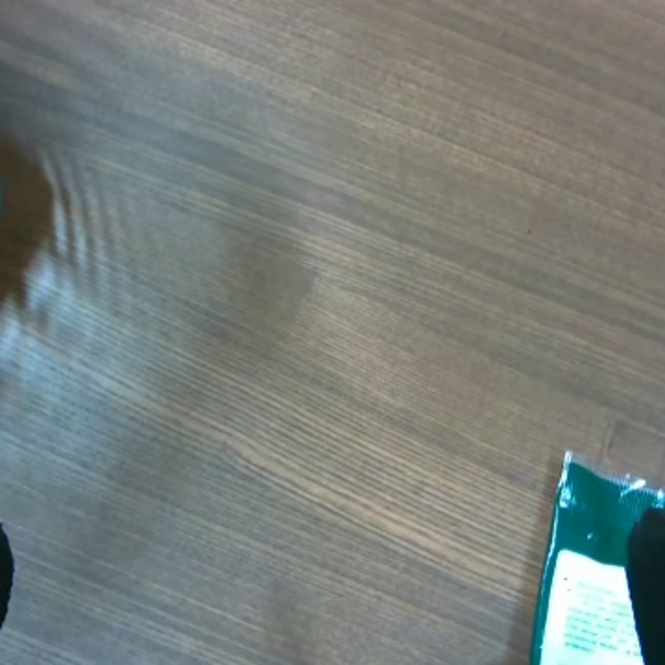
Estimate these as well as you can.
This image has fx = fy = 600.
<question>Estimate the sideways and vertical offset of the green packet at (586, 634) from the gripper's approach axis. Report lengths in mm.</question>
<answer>Right: 114 millimetres, down: 157 millimetres.</answer>
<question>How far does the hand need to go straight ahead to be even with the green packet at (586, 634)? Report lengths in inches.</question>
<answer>Approximately 4.0 inches.</answer>
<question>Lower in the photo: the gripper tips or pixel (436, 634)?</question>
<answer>Pixel (436, 634).</answer>
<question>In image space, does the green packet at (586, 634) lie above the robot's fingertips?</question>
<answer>No.</answer>
